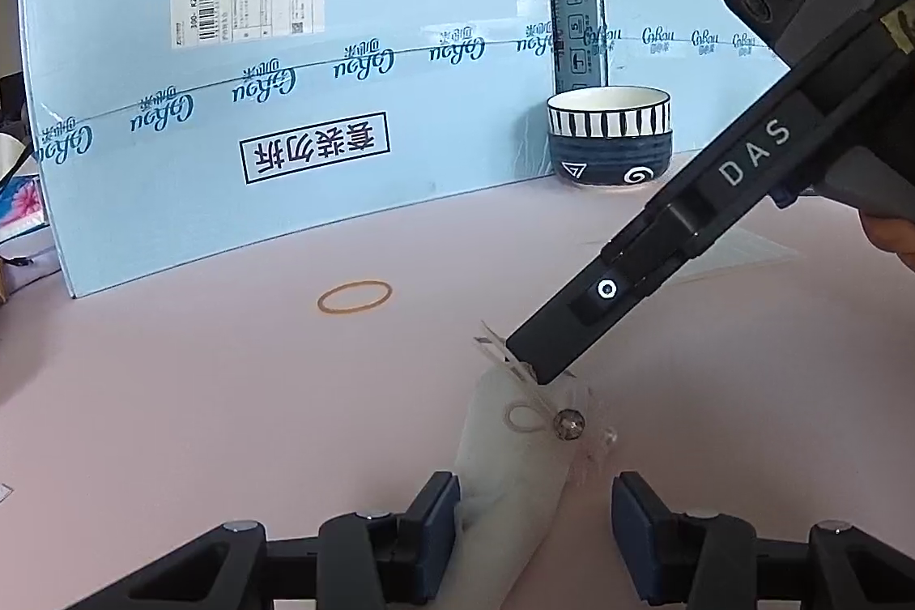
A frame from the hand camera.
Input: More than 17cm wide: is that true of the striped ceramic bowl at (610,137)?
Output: No
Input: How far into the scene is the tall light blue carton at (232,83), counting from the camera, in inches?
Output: 16.1in
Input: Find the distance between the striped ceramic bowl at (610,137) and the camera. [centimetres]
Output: 48.6cm
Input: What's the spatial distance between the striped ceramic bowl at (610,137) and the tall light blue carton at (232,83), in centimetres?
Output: 31.6cm
